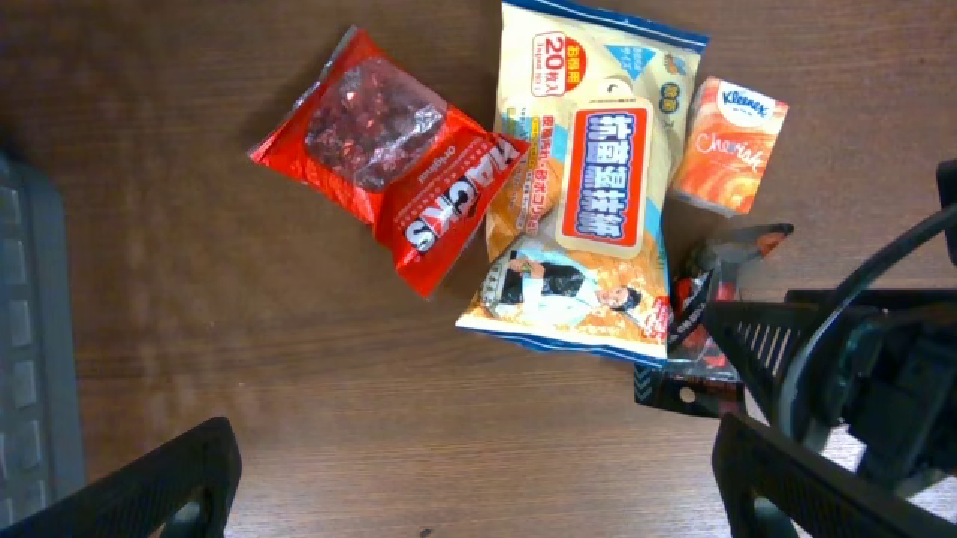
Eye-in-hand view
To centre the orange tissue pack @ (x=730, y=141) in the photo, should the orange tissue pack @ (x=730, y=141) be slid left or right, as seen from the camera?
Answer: left
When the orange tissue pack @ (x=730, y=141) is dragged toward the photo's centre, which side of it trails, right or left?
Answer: right
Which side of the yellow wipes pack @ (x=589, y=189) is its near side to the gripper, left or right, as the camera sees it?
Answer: left
